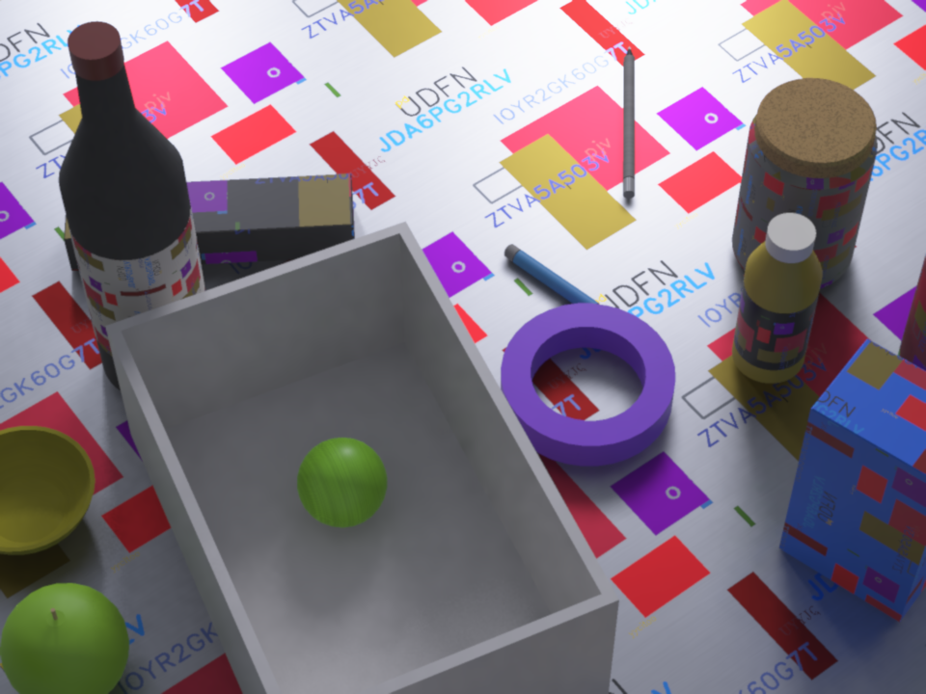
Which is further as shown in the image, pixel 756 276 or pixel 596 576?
pixel 756 276

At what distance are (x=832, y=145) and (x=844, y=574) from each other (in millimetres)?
275

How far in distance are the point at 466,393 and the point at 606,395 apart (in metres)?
0.130

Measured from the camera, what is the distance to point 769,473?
136.8cm

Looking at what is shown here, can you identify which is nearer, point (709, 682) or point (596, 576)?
point (596, 576)

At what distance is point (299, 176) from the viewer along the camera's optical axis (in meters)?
1.472

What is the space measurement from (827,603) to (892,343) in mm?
210

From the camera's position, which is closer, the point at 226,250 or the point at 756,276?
the point at 756,276

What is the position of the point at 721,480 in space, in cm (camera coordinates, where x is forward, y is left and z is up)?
(136.5, -16.7, -8.6)

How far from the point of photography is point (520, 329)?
1.408 metres

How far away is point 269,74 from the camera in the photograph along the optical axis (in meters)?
1.578

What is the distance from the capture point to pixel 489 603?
1309 millimetres

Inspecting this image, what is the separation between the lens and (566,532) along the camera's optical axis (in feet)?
3.953

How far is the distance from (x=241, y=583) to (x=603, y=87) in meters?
0.488

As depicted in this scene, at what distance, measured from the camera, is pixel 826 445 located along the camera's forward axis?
122.4 centimetres

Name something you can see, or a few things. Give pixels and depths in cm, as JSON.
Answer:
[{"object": "bottle", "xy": [777, 302], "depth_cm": 133.9}, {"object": "pen", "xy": [547, 276], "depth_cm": 145.2}]

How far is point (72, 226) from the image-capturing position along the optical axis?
4.197 feet

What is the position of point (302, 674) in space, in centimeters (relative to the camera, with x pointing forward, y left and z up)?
(128.1, 9.7, -19.9)
